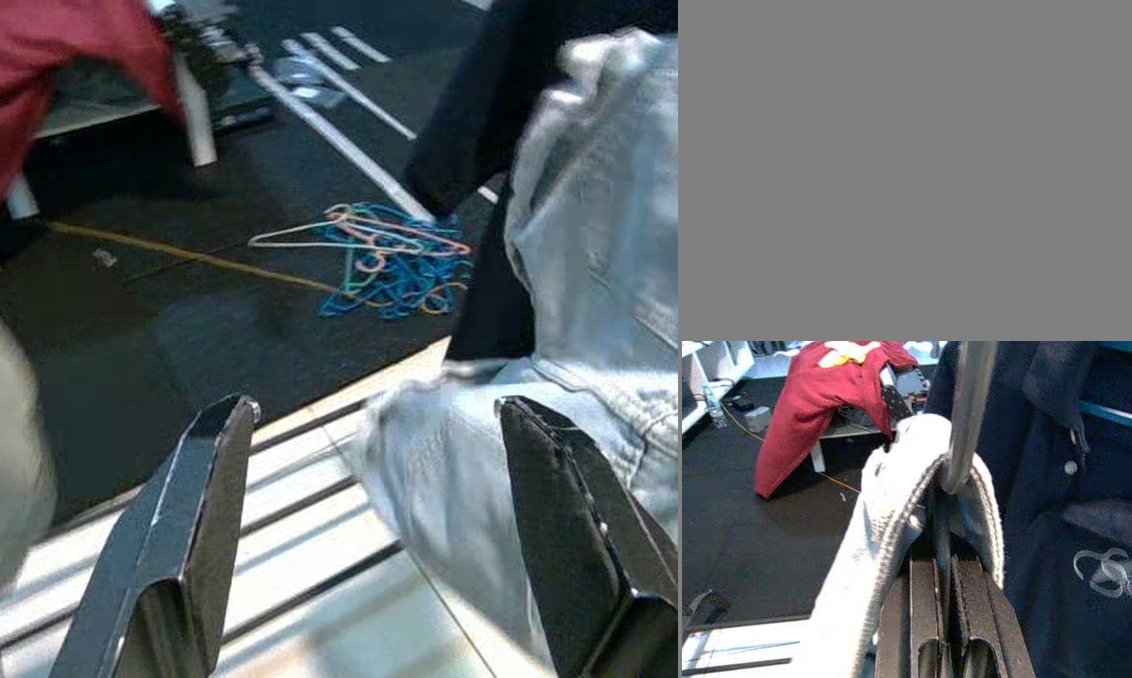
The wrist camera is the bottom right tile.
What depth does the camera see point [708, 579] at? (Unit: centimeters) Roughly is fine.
109 cm

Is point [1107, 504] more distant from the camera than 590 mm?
no

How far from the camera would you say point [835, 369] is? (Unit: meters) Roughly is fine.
1.29 m

